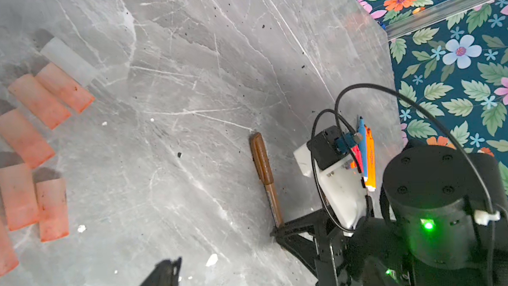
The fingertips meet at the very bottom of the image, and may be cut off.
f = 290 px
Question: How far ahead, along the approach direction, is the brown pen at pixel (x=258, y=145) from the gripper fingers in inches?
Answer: 9.1 inches

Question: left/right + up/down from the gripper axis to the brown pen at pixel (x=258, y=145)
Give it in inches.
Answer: 0.5 inches left, 4.0 inches down

